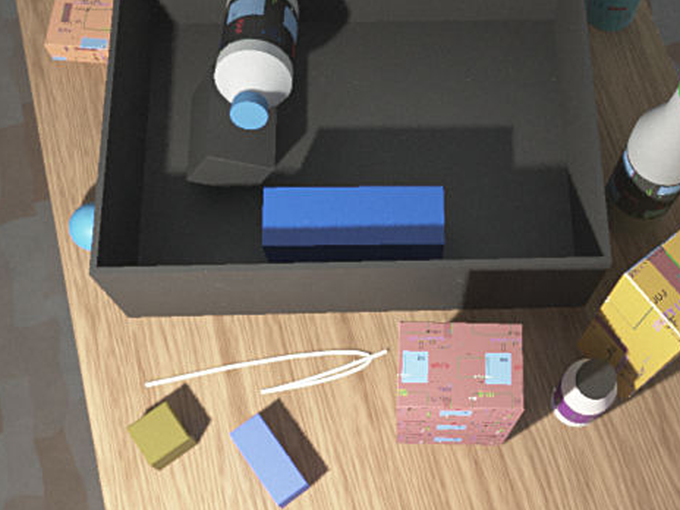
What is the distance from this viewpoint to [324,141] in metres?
0.931

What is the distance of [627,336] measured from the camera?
736 mm

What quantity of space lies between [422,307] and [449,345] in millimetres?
167

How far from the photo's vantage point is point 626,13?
3.043 feet

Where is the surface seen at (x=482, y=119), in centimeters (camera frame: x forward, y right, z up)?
(93.1, 13.5, 12.8)

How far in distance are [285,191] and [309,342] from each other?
135 mm

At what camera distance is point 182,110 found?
949 mm

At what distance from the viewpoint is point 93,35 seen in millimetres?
952

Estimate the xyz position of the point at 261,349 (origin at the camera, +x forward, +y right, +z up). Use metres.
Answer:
(0.871, -0.067, -0.082)

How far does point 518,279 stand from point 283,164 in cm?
25.8

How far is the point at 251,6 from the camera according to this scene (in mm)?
860

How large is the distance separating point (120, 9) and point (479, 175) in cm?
34.5

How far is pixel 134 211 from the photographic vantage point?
0.891 meters

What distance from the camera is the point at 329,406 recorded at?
85.1 centimetres

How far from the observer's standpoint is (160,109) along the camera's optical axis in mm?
951

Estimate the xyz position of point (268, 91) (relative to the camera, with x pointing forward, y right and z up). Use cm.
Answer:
(82.7, -5.8, 13.5)
